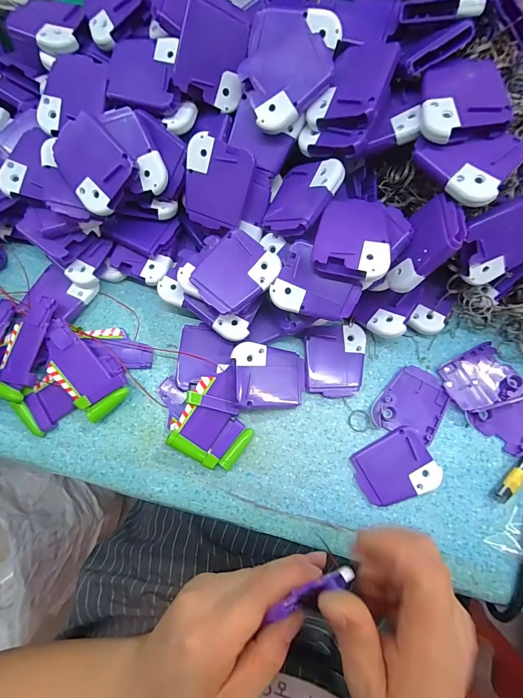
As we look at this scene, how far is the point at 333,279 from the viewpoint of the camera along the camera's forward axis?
257mm

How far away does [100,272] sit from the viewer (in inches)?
12.48

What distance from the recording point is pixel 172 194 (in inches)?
11.26

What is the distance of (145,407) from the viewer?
30.4cm

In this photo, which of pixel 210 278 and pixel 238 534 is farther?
pixel 238 534

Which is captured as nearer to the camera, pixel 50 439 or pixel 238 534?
pixel 50 439

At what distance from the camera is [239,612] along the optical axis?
0.188m

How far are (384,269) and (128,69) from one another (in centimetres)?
25.1

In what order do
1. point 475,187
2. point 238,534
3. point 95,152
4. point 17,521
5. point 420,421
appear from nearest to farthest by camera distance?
1. point 475,187
2. point 95,152
3. point 420,421
4. point 238,534
5. point 17,521

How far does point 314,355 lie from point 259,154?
0.550ft

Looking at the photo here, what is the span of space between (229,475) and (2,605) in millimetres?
622

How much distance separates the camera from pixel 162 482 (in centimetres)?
29.1

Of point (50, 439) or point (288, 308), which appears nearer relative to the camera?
point (288, 308)

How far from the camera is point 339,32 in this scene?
248mm

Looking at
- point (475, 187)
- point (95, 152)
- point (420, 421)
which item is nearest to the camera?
point (475, 187)

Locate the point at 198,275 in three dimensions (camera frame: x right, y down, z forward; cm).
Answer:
(-4.9, -5.7, 26.9)

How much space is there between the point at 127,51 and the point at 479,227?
0.968 ft

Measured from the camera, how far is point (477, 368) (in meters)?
0.302

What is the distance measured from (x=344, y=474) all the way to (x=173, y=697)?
0.175 meters

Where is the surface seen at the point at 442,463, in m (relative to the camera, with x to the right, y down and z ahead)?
(0.149, 0.094, 0.287)

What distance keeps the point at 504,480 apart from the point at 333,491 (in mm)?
134

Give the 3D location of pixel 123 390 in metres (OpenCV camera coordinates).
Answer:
(-0.118, 0.035, 0.298)

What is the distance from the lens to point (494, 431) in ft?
0.954
